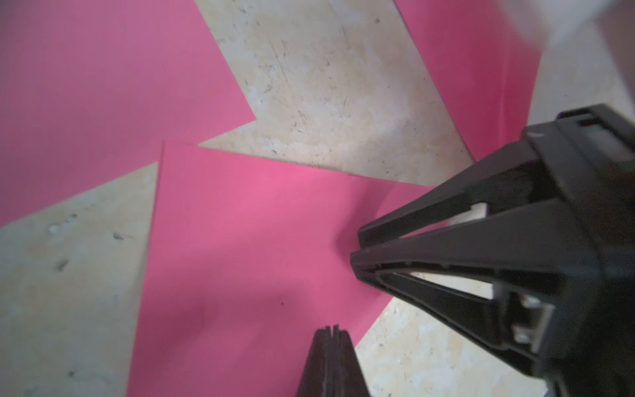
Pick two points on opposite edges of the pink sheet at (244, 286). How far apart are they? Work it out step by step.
Actual size ≈ 11.7 cm
Edges: (146, 269), (382, 310)
Size in the image = sqrt((382 - 146)^2 + (310 - 269)^2) = 240 px
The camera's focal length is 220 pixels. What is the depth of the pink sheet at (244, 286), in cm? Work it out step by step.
Distance = focal length * actual size / size in the image = 220 * 11.7 / 240 = 10.7 cm
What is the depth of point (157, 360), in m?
0.091
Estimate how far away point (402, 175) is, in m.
0.140
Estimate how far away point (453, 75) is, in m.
0.162
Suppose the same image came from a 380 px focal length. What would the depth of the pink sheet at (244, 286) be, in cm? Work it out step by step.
Distance = focal length * actual size / size in the image = 380 * 11.7 / 240 = 18.5 cm
